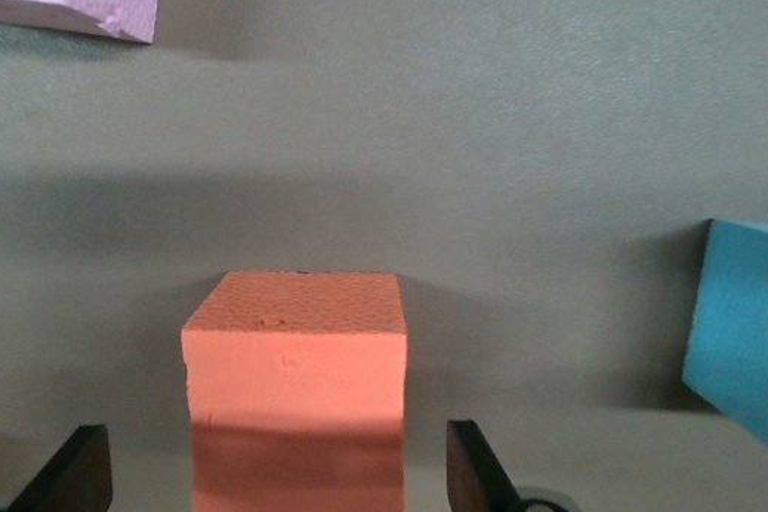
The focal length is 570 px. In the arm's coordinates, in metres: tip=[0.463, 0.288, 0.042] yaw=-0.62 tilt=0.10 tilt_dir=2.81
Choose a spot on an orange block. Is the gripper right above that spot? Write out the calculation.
Orange block: pixel (295, 355)
Where the gripper would land: (279, 429)
Error right in the image: about 0.007 m
Error up in the image: about 0.027 m
Image right, in the arm's axes = (cos(yaw), sin(yaw)) = (cos(-0.62), sin(-0.62)) = (0.814, -0.581)
Image up, in the arm's axes = (-sin(yaw), cos(yaw)) = (0.581, 0.814)
Move = error right * image right + error up * image up = 0.007 * (0.814, -0.581) + 0.027 * (0.581, 0.814) = (0.021, 0.018) m
Target = tip + move = (0.463, 0.288) + (0.021, 0.018) = (0.484, 0.306) m
Length of the move = sqrt(0.021^2 + 0.018^2) = 0.028 m
Lined up (within 0.02 m)? 0.028 >= 0.02, so no
